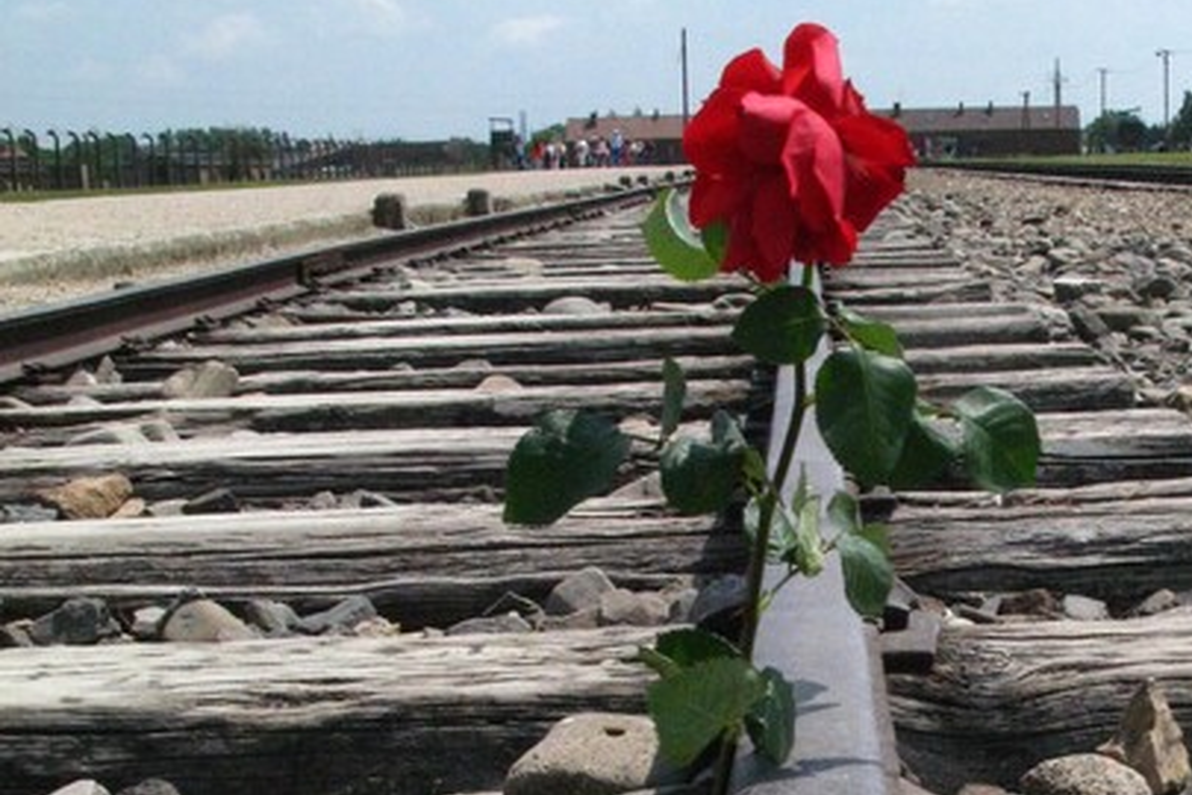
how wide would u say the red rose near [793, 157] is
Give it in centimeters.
9.5cm
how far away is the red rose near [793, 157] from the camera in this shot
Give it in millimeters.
1180mm
